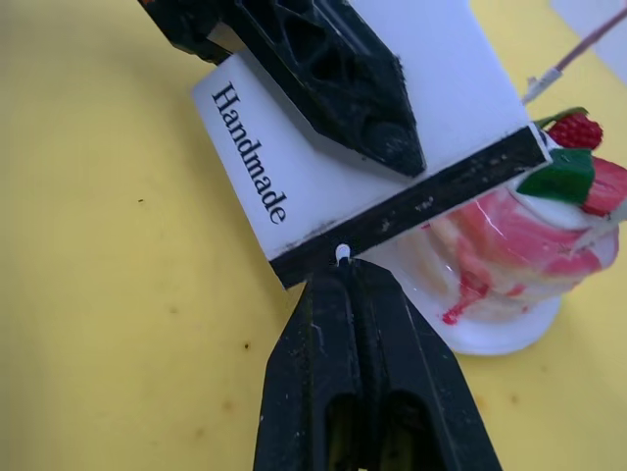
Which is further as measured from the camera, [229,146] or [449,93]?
[229,146]

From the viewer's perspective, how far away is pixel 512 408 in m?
0.182

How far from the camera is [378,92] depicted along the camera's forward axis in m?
0.097

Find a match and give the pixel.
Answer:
(342, 254)

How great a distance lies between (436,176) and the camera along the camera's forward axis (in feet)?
0.335

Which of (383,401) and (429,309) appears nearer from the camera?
(383,401)

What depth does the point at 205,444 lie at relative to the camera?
5.76 inches

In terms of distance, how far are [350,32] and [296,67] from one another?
0.016 metres

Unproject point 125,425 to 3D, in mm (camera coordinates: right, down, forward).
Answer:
(-69, 71, 143)

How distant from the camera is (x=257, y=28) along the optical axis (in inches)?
4.05

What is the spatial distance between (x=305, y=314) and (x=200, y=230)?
0.125 meters

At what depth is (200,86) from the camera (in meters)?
0.128

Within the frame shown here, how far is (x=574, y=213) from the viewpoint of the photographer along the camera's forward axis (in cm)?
13.8

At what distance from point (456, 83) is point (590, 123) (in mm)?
84

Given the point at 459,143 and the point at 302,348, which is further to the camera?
the point at 459,143

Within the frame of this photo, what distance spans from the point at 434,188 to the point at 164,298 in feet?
0.402

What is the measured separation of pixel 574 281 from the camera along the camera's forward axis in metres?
0.147

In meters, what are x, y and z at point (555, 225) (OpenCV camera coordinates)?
(0.089, -0.004, 0.138)
